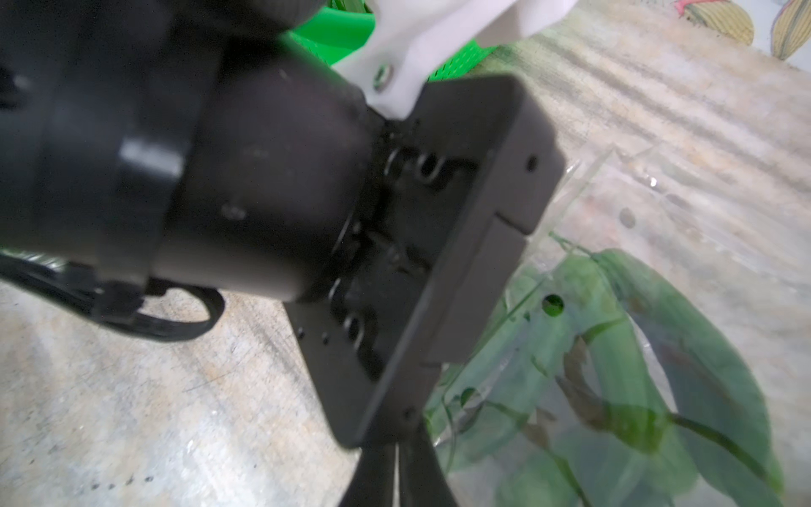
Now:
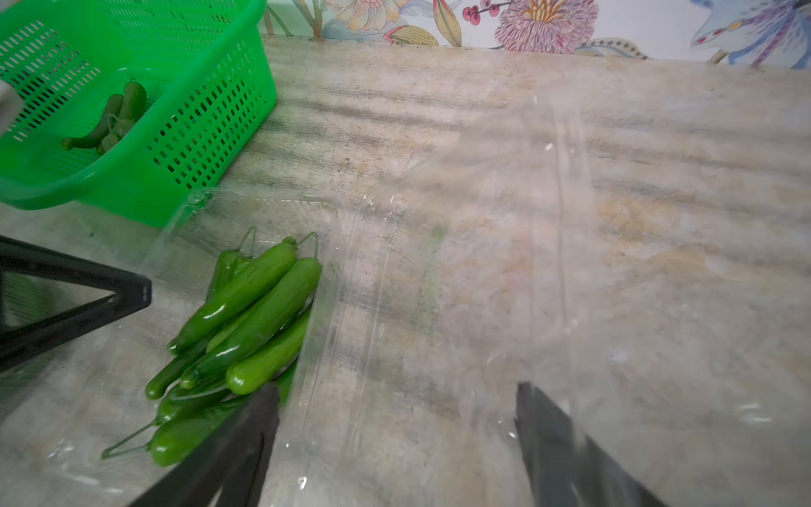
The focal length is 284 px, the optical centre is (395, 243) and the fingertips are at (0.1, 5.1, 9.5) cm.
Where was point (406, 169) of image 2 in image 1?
[693, 194]
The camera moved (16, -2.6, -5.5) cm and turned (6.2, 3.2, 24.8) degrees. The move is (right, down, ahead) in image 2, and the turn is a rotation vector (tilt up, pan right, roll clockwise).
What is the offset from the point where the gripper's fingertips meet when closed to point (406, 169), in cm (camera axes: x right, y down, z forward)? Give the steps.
Same point in image 1: (693, 194)
Lens distortion: small
Corrected for the turn = (693, 194) rotated by (-6.2, -3.2, -24.8) degrees = (616, 119)
Shift in x = 616 - 406 = 210 px
Pixels from centre = 616 - 395 = 221 px
Depth = (focal length * move right - pixels from centre * move ahead) / shift = (284 * 16 - 221 * (-5.5)) / 210 = (4544 - (-1215.5)) / 210 = 5759.5 / 210 = 27.4 cm
Right of the camera: about 1.0 cm
Down from the camera: about -6.6 cm
Offset = (right, down, depth) - fingertips = (1.0, -6.6, 27.4) - (0.1, 5.1, 9.5) = (0.9, -11.7, 17.9) cm
Between the fingers? no
